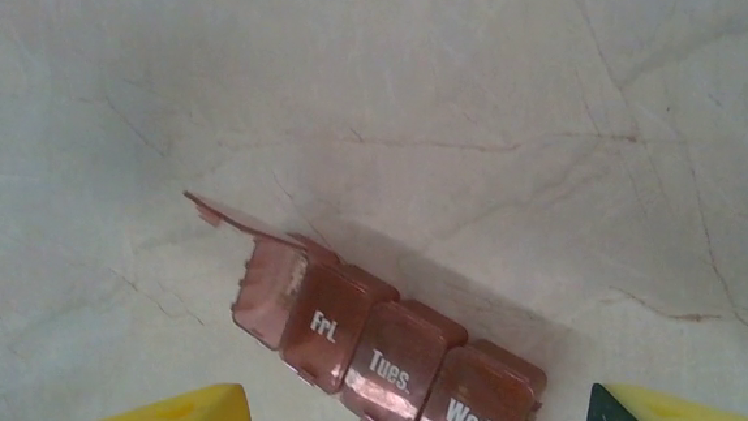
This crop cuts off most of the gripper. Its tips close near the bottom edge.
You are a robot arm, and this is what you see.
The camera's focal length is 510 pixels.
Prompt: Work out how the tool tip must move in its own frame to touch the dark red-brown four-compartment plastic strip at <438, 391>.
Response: right by 0.6 centimeters, down by 4.1 centimeters and forward by 4.6 centimeters

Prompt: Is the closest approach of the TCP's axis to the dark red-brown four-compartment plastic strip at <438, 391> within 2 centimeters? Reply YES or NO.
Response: NO

